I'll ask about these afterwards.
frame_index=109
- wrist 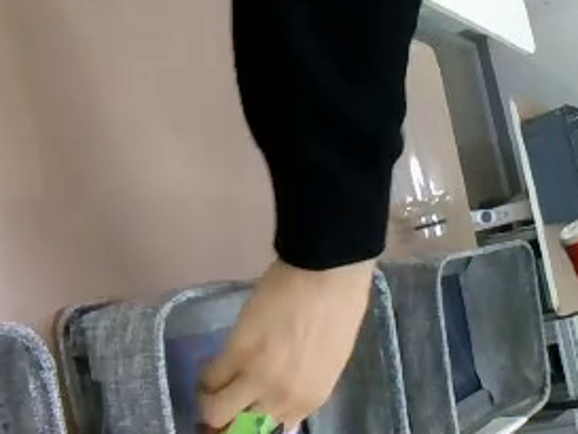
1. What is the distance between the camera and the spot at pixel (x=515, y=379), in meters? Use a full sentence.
The spot at pixel (x=515, y=379) is at a depth of 0.981 meters.
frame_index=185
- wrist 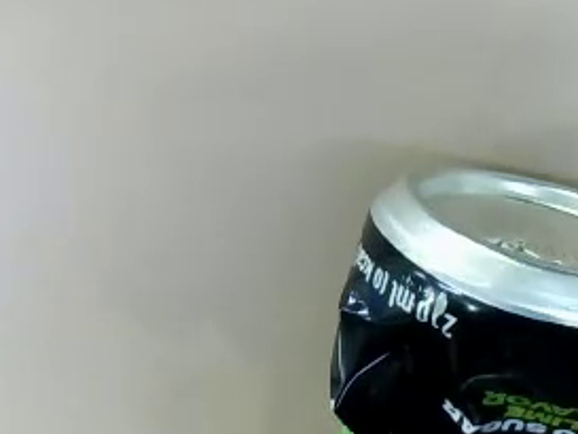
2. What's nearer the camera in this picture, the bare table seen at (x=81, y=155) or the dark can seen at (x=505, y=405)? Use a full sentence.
In this photo, of the bare table seen at (x=81, y=155) and the dark can seen at (x=505, y=405), the one closer to the camera is the dark can.
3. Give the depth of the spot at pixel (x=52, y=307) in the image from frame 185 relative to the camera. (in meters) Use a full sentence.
From where the picture was taken, the spot at pixel (x=52, y=307) in the image from frame 185 is about 0.165 meters away.
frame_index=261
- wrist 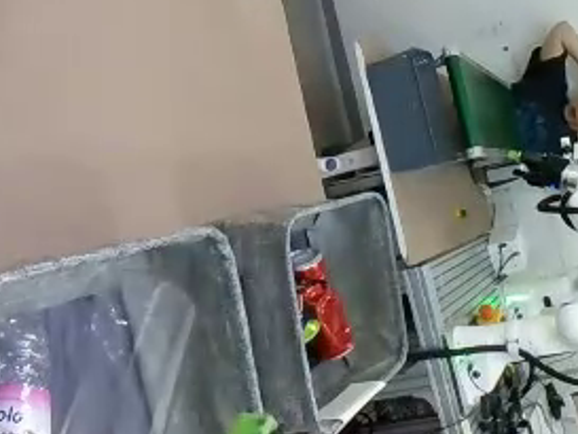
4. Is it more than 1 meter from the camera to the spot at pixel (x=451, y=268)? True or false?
True
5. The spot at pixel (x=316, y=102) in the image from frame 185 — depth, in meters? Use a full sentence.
The camera is separated from the spot at pixel (x=316, y=102) in the image from frame 185 by 0.142 meters.
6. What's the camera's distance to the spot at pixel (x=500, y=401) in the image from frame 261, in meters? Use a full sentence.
In camera coordinates, the spot at pixel (x=500, y=401) in the image from frame 261 has a depth of 2.057 meters.
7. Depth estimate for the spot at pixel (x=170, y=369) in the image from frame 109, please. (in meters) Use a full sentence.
Relative to the camera, the spot at pixel (x=170, y=369) in the image from frame 109 sits at a depth of 0.599 meters.
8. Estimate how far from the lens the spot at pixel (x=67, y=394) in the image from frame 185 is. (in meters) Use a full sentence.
Relative to the camera, the spot at pixel (x=67, y=394) in the image from frame 185 sits at a depth of 0.169 meters.
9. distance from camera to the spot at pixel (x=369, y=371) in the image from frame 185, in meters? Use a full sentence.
The estimated depth of the spot at pixel (x=369, y=371) in the image from frame 185 from the camera is 0.111 meters.
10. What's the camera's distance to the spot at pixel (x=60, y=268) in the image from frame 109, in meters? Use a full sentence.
The spot at pixel (x=60, y=268) in the image from frame 109 has a depth from the camera of 0.545 meters.
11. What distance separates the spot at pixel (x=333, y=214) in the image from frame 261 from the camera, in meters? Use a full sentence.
The range from the camera to the spot at pixel (x=333, y=214) in the image from frame 261 is 0.965 meters.
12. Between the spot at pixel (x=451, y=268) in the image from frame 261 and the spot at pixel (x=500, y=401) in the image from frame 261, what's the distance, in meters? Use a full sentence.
A straight line from the spot at pixel (x=451, y=268) in the image from frame 261 to the spot at pixel (x=500, y=401) in the image from frame 261 would be 0.405 meters long.
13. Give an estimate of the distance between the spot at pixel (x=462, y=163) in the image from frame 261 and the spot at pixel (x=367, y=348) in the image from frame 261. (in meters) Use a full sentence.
The real-world distance between the spot at pixel (x=462, y=163) in the image from frame 261 and the spot at pixel (x=367, y=348) in the image from frame 261 is approximately 1.442 meters.
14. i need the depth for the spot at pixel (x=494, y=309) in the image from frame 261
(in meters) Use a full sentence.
Seen from the camera, the spot at pixel (x=494, y=309) in the image from frame 261 lies at a depth of 2.269 meters.
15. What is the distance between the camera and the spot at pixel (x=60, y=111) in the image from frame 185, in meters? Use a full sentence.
The depth of the spot at pixel (x=60, y=111) in the image from frame 185 is 0.155 meters.
